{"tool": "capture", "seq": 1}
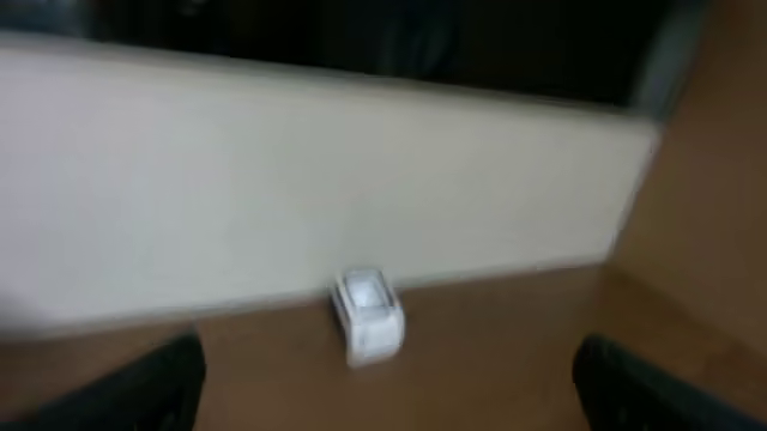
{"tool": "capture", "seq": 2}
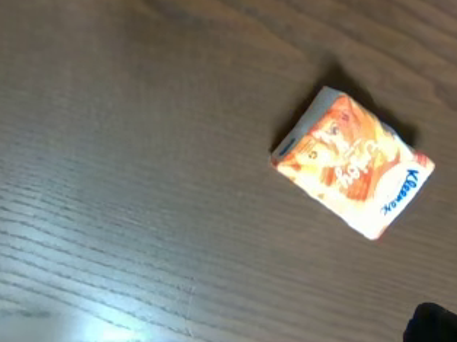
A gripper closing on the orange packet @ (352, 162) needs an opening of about 0.052 metres.
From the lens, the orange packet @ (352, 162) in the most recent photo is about 0.247 metres away.
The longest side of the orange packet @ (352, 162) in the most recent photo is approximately 0.074 metres.
